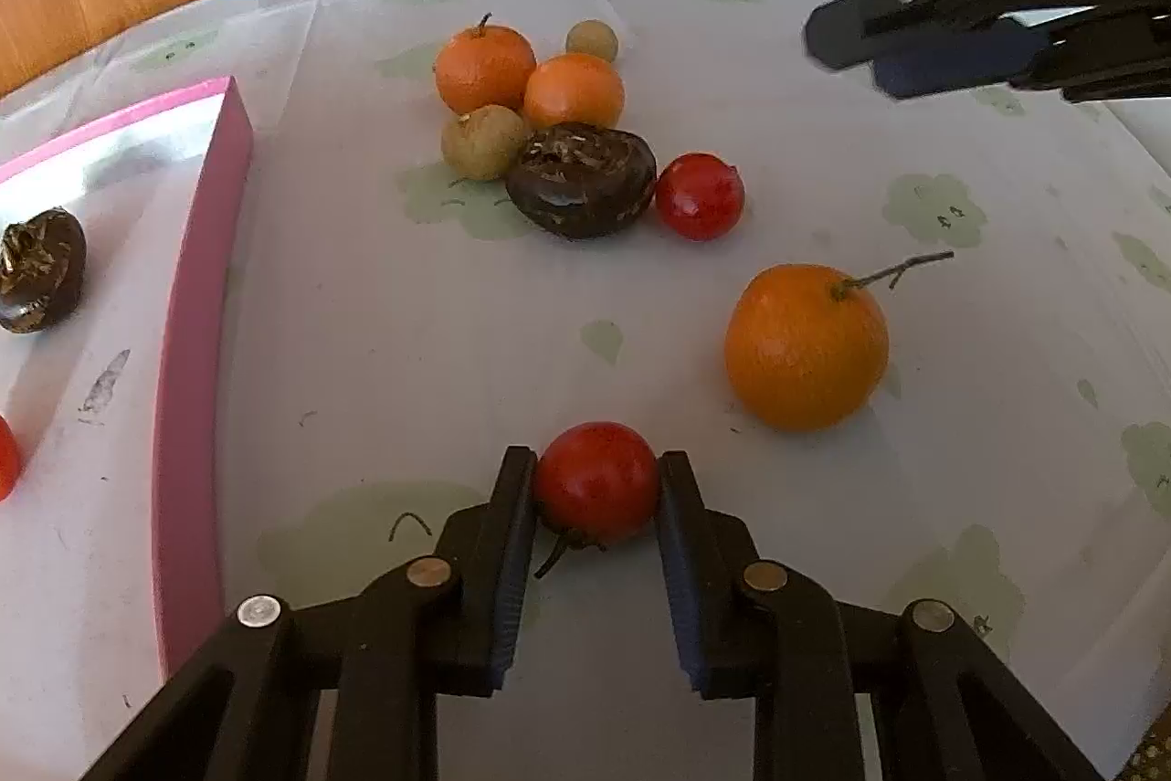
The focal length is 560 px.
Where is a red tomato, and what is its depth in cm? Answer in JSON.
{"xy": [700, 192], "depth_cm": 16.2}
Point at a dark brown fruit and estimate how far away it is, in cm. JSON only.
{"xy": [578, 179], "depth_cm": 15.7}
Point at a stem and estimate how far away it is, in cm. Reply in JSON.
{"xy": [852, 282], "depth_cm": 12.0}
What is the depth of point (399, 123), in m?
0.201
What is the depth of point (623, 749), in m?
0.088
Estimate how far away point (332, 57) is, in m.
0.233
